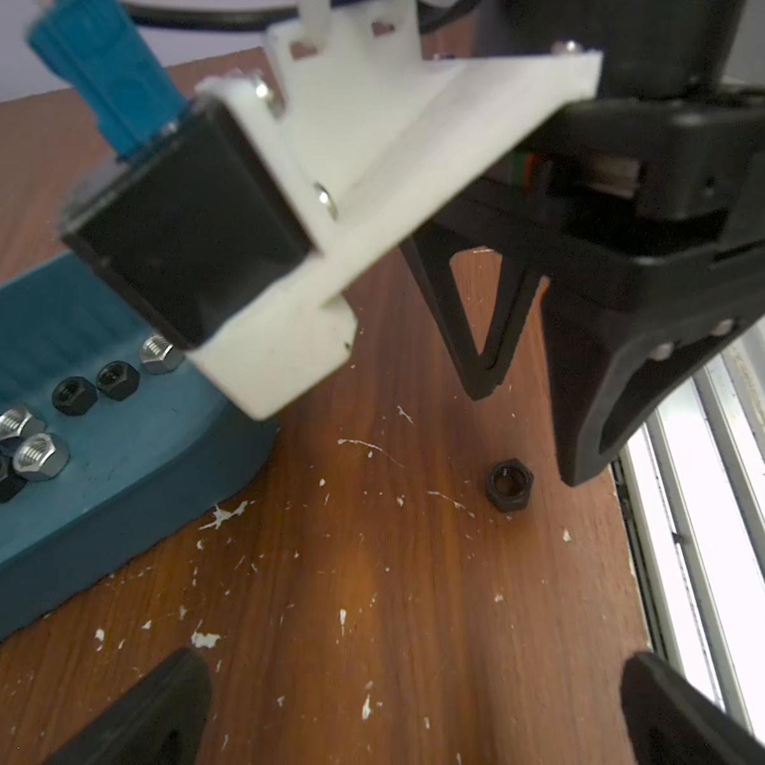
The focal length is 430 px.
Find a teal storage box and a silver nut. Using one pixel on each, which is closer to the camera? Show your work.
Teal storage box: at (107, 495), depth ≈ 16.7 cm
Silver nut: at (39, 460), depth ≈ 24.7 cm
Compare the depths: 16.7 < 24.7
Closer to the camera: teal storage box
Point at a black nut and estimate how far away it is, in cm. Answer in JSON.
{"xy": [507, 487], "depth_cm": 20.9}
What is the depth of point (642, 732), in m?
0.082
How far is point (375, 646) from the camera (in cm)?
18.7
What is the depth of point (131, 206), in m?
0.063
